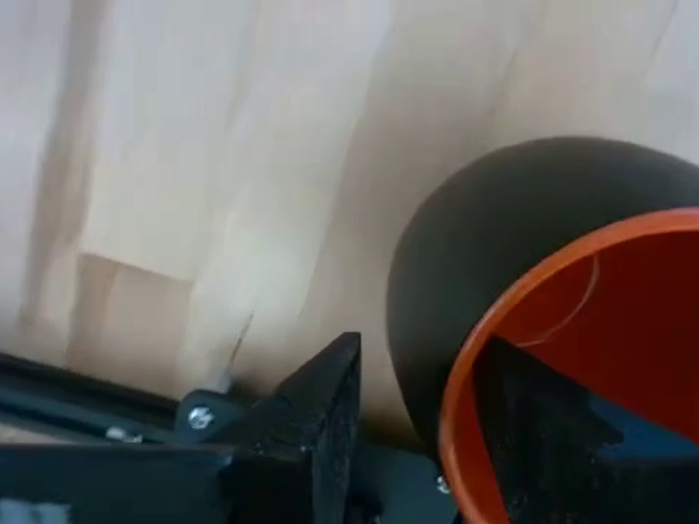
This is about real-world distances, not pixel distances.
The estimated distance from the point at (85, 334) to the point at (356, 374) is 16.9 cm.
The camera is separated from the point at (200, 204) by 19.1 cm.
From where the picture was taken, the point at (356, 374) is about 9.1 cm away.
